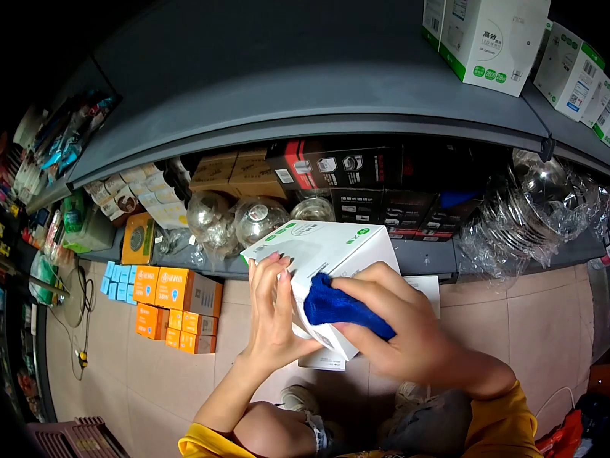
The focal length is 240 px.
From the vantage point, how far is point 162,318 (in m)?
0.60

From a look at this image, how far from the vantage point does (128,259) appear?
0.68 meters

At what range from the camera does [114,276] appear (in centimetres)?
65.5

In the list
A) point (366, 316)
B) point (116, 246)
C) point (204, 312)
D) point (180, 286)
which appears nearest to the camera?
point (366, 316)

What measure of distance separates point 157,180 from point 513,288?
1.17 meters

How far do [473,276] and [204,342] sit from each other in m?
0.80

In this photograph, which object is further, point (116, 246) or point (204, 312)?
point (116, 246)

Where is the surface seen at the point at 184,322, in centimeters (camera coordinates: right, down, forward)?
(-37.0, 28.1, 60.9)

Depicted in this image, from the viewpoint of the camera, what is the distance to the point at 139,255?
0.68 metres

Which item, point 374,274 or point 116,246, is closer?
point 374,274

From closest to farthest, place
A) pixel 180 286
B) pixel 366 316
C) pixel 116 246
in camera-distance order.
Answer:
pixel 366 316
pixel 180 286
pixel 116 246

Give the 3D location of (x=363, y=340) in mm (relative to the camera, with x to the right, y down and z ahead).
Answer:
(40, 80, 151)

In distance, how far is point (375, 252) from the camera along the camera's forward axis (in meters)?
0.22

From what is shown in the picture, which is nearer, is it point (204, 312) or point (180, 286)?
point (180, 286)

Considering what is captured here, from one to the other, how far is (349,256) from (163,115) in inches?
12.59

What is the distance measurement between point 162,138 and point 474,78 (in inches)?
16.33

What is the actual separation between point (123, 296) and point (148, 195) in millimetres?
377

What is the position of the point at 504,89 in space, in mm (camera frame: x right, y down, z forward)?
(265, -192, 188)

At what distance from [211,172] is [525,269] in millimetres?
877

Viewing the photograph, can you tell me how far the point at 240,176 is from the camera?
542mm

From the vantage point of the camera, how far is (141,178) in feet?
1.67

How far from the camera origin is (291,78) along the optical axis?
0.24 m

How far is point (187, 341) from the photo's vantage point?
0.59m
